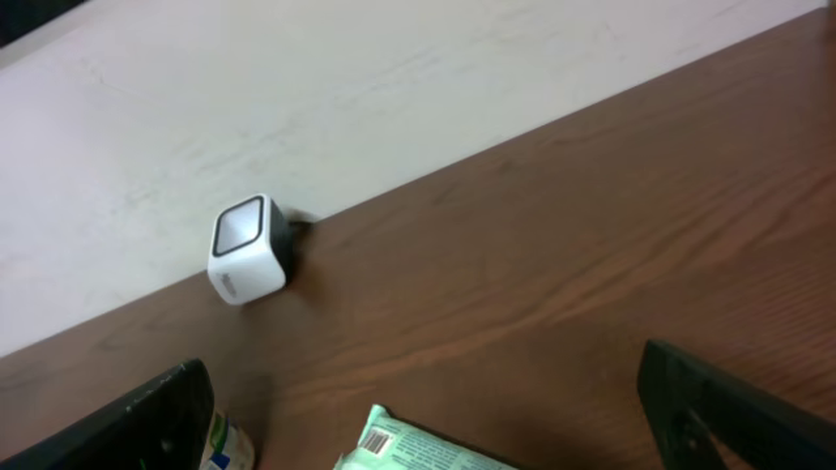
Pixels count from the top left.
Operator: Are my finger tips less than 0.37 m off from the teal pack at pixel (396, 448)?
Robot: yes
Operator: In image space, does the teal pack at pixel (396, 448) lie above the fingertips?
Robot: no
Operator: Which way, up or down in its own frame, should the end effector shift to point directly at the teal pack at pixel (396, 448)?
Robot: down
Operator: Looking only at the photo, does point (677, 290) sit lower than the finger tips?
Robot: no
